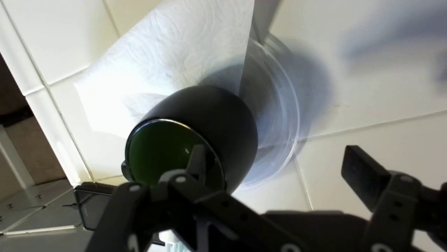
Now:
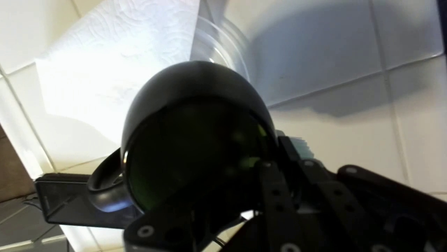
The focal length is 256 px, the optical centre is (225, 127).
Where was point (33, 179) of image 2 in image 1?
[72, 186]
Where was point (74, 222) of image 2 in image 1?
hidden
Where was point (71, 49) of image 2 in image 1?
[109, 69]
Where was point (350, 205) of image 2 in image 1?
on the gripper
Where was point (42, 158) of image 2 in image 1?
[80, 167]
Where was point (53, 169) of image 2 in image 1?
[91, 178]
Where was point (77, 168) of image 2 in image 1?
[113, 180]
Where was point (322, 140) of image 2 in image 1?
hidden
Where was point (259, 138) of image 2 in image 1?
moved
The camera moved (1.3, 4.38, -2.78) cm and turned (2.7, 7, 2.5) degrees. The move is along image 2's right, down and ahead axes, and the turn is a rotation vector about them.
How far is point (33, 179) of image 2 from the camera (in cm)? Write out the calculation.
In image 1: (72, 186)
Lens distortion: small
Without the rotation = (72, 186) rotated by (-2.7, -7, -2.5) degrees = (27, 213)
Disparity in y = 213 - 179 = 34 px
Pixels from centre = 213 - 127 = 86 px
Depth = (focal length * move down - pixels from centre * move ahead) / disparity = (256 * 4.38 - 86 * (-2.78)) / 34 = (1121.28 - (-239.08)) / 34 = 1360.36 / 34 = 40.0 cm
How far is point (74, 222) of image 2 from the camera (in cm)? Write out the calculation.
In image 1: hidden, so can't triangulate
Estimated depth: about 40.1 cm
